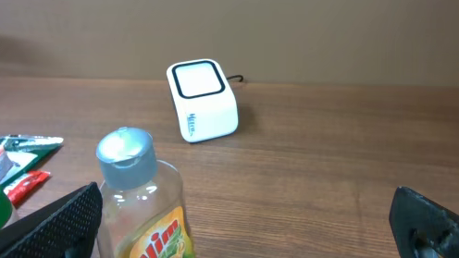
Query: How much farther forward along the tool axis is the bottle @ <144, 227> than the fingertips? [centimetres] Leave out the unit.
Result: 5.8
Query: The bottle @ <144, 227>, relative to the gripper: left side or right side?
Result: left
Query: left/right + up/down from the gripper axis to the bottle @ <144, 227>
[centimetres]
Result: 6.1 to the left and 7.9 down
